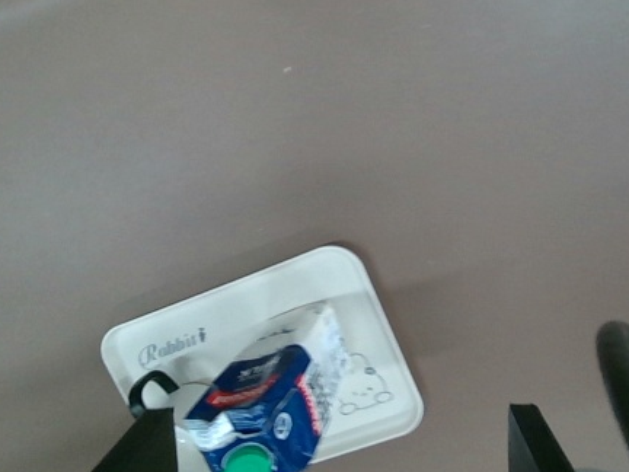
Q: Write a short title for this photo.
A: Carton on a White Tray
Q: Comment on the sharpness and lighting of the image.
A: The image is a little soft and grainy, with muted, diffuse lighting and faint shadows.
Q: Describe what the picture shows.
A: A blue and white carton with a green cap sits on a white tray with a rabbit drawing, next to a white object with a black handle-like loop, on a plain brownish-grey surface with dark gripper parts at the edge.
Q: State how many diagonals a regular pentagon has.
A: A regular pentagon has five diagonals.
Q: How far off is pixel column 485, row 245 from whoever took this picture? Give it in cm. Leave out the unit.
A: 53.3
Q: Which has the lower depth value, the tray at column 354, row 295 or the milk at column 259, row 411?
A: milk
